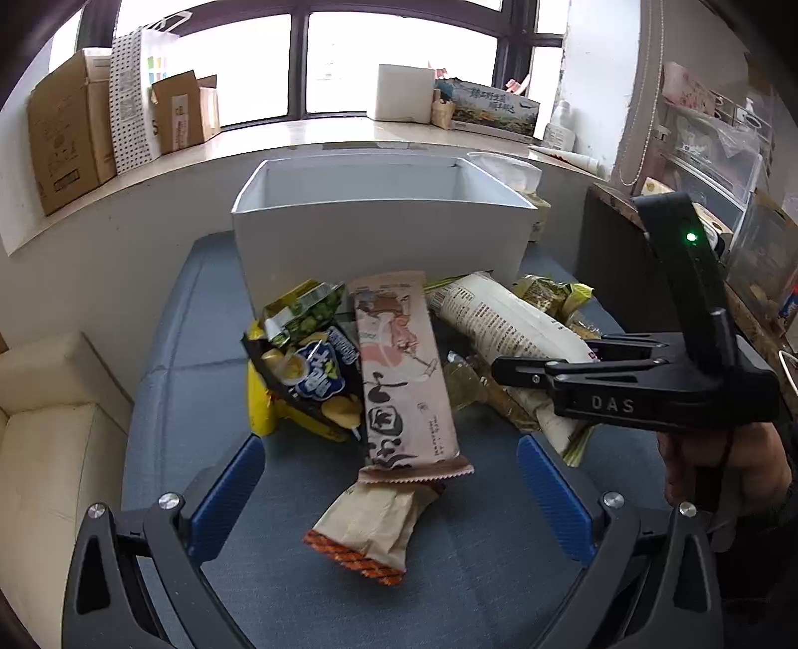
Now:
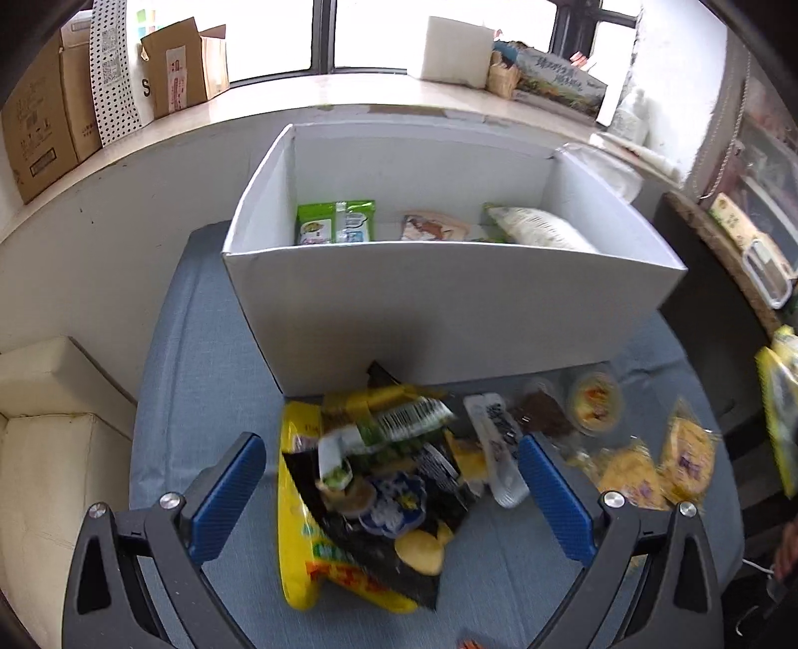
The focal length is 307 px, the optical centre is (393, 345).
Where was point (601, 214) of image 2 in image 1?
[488, 196]
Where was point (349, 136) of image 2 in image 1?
[306, 166]
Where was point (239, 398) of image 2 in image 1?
[227, 324]
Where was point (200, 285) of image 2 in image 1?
[203, 270]
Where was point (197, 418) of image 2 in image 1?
[197, 338]
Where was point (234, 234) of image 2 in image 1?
[236, 206]
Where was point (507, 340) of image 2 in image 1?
[395, 268]
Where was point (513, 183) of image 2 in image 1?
[428, 189]
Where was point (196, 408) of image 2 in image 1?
[197, 332]
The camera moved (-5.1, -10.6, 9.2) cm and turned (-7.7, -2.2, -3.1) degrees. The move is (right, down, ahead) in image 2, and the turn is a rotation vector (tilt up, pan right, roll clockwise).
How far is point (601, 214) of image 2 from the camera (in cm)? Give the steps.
Match in image 1: (488, 196)
Lens distortion: too large to triangulate
Depth ≈ 22.3 cm
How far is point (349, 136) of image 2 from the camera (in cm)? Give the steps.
Match in image 1: (306, 166)
Lens distortion: too large to triangulate
Depth ≈ 23.4 cm
